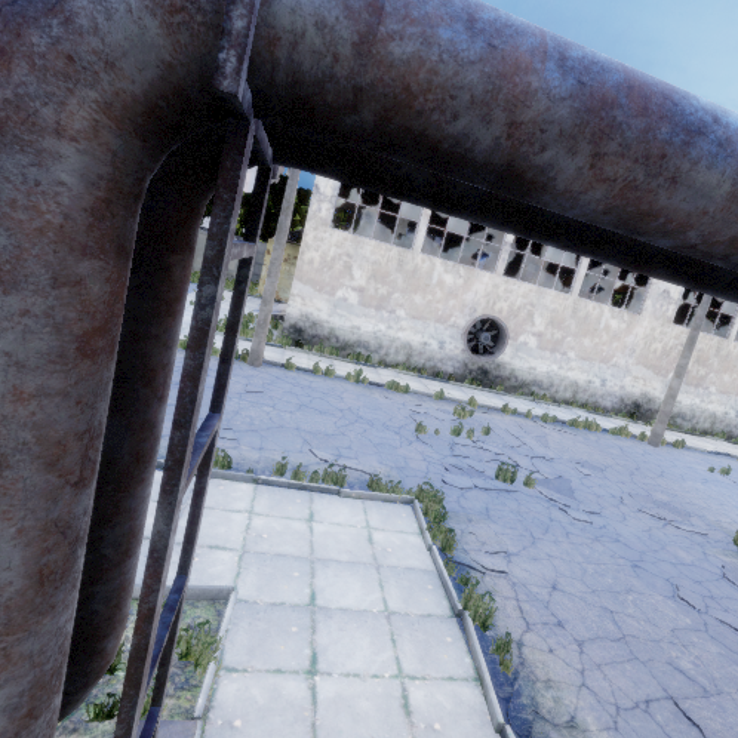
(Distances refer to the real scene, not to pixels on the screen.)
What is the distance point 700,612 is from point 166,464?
32.4 ft

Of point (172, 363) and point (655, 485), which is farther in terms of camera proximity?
point (655, 485)

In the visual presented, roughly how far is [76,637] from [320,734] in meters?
2.86

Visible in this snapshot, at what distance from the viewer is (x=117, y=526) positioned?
289 centimetres

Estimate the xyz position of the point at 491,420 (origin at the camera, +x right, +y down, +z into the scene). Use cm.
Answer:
(459, 188, 1736)

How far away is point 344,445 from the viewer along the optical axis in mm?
11757

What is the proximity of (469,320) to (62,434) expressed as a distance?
830 inches

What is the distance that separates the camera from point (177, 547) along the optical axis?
6846 millimetres

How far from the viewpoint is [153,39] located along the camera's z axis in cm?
139

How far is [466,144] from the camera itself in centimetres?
162

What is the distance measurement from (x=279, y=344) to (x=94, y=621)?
1787 centimetres

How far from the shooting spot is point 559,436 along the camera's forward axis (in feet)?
57.2

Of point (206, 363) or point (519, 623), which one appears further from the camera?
point (519, 623)

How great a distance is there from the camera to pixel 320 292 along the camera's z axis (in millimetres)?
20797

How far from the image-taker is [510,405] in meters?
20.6

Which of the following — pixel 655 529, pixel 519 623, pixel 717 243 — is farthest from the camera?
pixel 655 529

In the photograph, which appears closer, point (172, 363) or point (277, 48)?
point (277, 48)

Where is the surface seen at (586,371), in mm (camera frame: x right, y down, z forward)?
(11109, 99, 23331)

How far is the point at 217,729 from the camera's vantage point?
4549 millimetres

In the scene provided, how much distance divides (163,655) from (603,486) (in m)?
12.9

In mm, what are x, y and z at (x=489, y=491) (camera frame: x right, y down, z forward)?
(2881, 2874, 11073)

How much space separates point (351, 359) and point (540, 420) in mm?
8501

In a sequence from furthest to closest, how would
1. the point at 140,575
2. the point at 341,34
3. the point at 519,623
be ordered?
the point at 519,623 > the point at 140,575 > the point at 341,34
